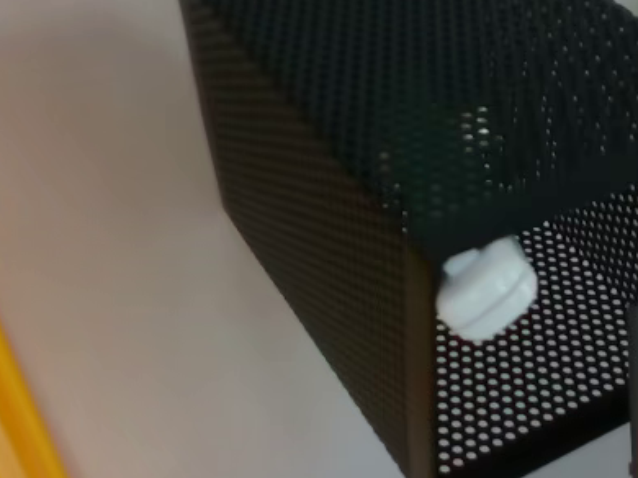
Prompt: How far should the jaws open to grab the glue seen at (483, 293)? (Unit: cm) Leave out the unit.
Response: 1.6

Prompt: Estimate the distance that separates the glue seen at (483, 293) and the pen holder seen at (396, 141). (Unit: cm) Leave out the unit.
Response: 3.5

